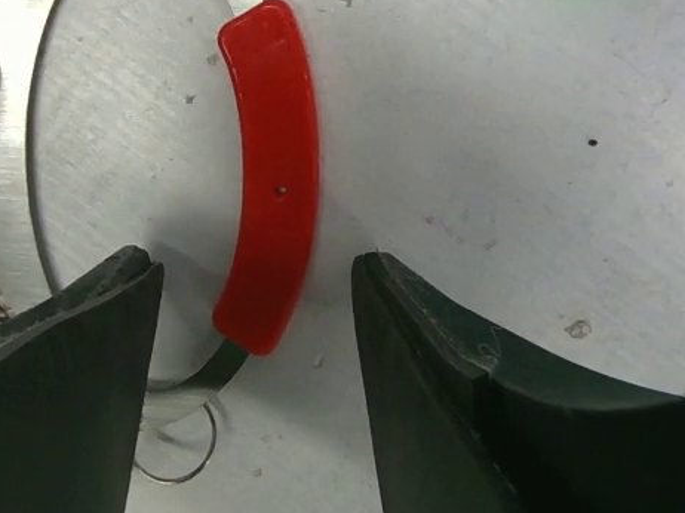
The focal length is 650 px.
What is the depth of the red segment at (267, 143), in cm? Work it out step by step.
Physical span ≈ 8.2 cm
Endpoints: (265, 353), (270, 0)
Span in the image = √((270 - 265)² + (353 - 0)²) = 353 px
Depth = focal length × physical span / span in the image = 650 × 8.2 / 353 = 15.1 cm
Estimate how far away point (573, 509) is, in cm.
5.0
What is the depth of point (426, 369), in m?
0.082
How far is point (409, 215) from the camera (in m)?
0.148
